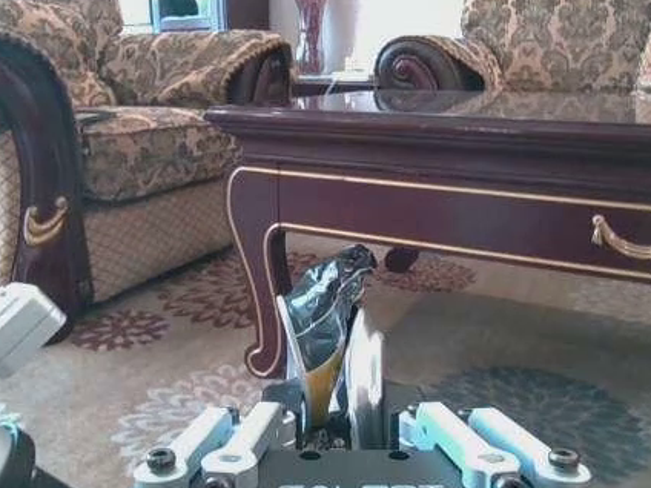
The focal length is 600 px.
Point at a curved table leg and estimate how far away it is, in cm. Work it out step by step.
Position in the image: (261, 241)
Opposite edges: (246, 274), (287, 269)
Apparent span = √((287 − 246)² + (274 − 269)²) = 41 px
Real span ≈ 7.7 cm
Depth = focal length × real span ÷ apparent span = 600 × 7.7 ÷ 41 = 112.7 cm
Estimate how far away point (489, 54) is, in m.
2.44
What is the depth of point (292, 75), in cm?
198.9
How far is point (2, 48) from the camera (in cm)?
109.9
